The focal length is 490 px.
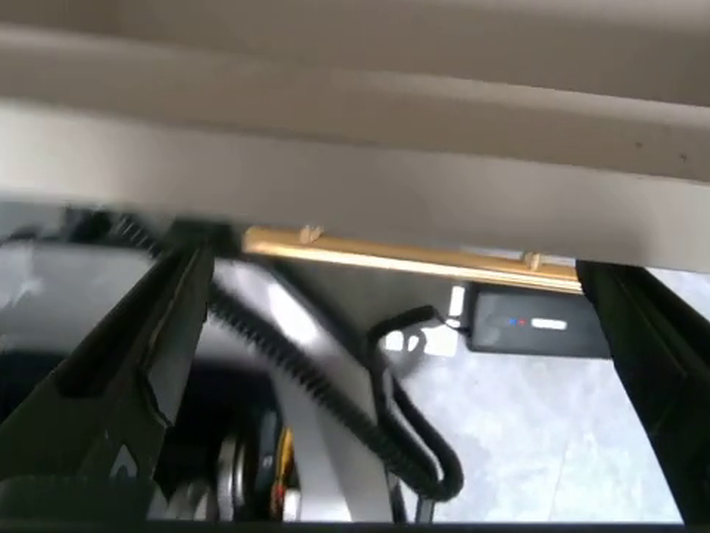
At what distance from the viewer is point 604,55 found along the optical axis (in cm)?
24.8

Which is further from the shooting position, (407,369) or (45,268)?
(407,369)

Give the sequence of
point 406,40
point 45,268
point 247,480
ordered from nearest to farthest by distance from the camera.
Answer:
point 406,40 < point 45,268 < point 247,480

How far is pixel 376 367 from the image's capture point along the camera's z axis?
464 mm

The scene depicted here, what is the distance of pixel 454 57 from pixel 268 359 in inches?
11.28

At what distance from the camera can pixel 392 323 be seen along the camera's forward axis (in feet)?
2.27

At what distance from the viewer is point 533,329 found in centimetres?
64.8

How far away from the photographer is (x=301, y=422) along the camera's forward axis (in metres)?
0.46

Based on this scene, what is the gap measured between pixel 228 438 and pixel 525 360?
1.412ft

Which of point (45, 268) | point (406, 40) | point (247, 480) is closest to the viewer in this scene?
point (406, 40)

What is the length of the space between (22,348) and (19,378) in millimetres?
33

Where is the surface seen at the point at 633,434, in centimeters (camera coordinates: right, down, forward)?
(42.9, 25.8, 72.7)

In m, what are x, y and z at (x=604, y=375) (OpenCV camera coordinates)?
(0.369, 0.161, 0.703)

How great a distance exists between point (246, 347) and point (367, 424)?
0.14 metres

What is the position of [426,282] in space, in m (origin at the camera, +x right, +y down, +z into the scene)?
(0.100, 0.022, 0.667)

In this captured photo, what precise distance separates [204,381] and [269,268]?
5.20 inches

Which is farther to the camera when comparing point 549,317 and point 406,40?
point 549,317

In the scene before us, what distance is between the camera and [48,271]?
1.400ft

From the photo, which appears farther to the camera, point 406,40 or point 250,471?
point 250,471

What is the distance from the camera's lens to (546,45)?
24.8cm

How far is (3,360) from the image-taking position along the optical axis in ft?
1.51

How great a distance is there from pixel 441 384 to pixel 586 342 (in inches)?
8.37

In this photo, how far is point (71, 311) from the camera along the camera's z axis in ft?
1.44
